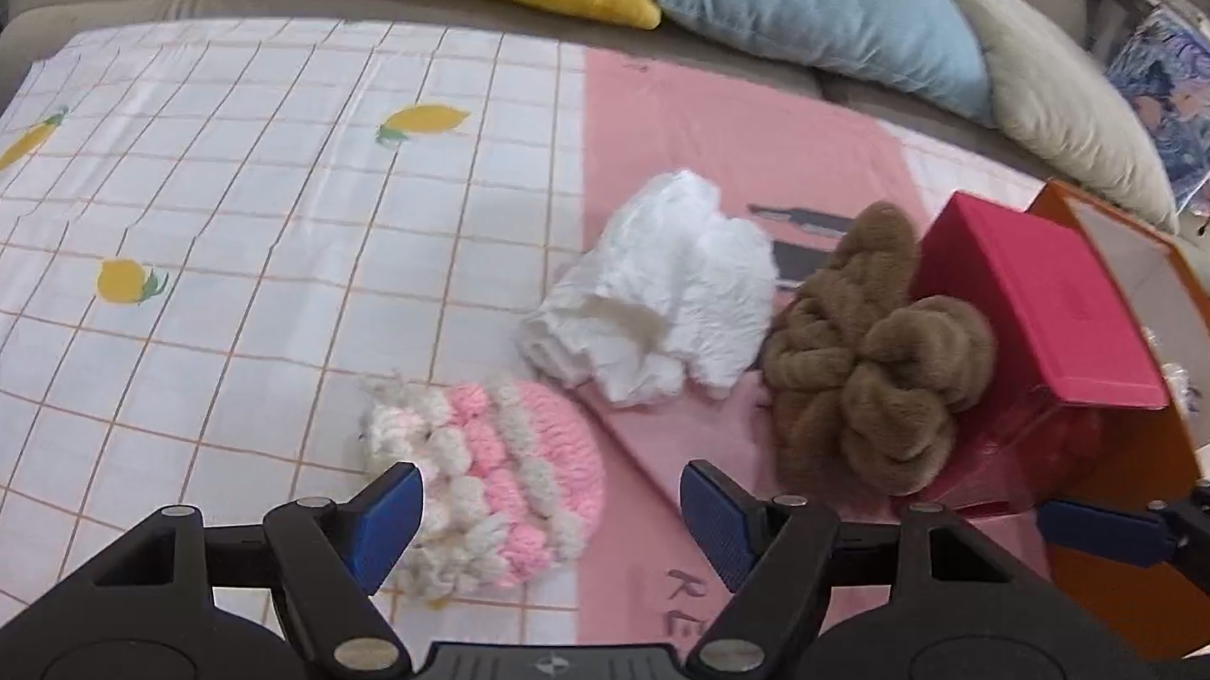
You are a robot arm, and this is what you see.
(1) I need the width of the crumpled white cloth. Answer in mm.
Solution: about 90 millimetres
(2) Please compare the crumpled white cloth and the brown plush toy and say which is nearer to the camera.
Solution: the brown plush toy
